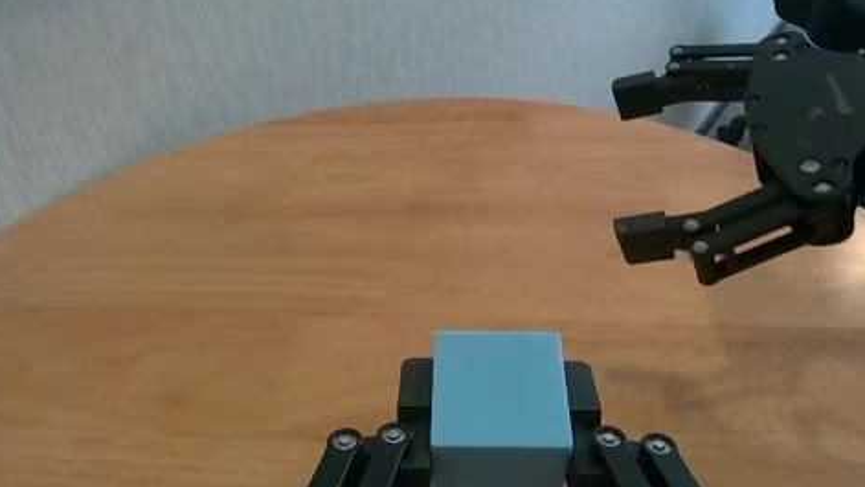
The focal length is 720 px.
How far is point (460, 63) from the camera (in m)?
0.841
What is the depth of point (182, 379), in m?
0.342
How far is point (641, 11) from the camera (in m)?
1.285
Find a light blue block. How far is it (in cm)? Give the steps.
Position in the image: (502, 438)
Edges: (432, 420), (568, 420)
Size in the image = 568 − 432 = 136 px
Real size ≈ 2.9 cm
Depth = focal length × real size / size in the image = 720 × 2.9 / 136 = 15.4 cm
